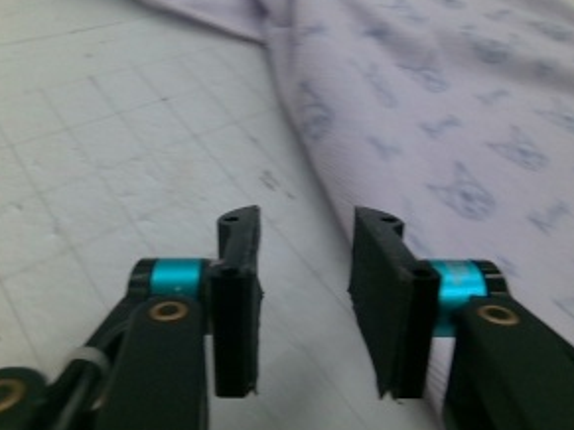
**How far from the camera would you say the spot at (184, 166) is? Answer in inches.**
6.0 in

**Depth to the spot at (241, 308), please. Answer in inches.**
2.9 in

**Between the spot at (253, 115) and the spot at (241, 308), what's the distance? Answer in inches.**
4.8 in

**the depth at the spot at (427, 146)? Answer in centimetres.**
19.8 cm

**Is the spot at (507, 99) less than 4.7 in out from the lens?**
No

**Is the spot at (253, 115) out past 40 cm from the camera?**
No

